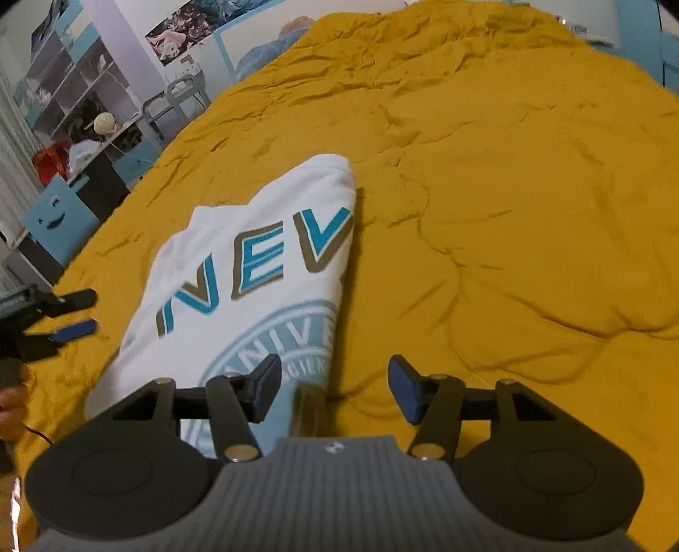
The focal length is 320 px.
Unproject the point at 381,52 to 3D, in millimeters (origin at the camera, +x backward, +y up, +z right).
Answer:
(-842, 780, 154)

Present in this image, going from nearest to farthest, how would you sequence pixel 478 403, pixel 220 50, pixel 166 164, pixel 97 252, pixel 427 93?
1. pixel 478 403
2. pixel 427 93
3. pixel 97 252
4. pixel 166 164
5. pixel 220 50

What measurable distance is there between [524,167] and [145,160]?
204.5 cm

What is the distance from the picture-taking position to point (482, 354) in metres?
0.175

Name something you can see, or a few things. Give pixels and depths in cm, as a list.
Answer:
- bedspread (510, 213): 23.5 cm

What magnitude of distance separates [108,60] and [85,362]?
2.077m

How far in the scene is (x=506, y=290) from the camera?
0.194m

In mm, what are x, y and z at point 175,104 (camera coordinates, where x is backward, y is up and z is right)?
(-1357, 992, -871)

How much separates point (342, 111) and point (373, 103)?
0.221ft

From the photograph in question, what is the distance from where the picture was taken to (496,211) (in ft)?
0.794

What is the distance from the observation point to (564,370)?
5.70 inches

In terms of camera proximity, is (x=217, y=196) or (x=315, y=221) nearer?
(x=315, y=221)

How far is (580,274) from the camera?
6.84 inches

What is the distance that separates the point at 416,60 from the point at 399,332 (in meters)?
0.799

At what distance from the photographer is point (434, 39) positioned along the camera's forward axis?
73.1 centimetres

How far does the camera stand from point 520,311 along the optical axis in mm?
181

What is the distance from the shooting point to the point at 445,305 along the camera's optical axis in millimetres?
208

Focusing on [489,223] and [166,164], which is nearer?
[489,223]
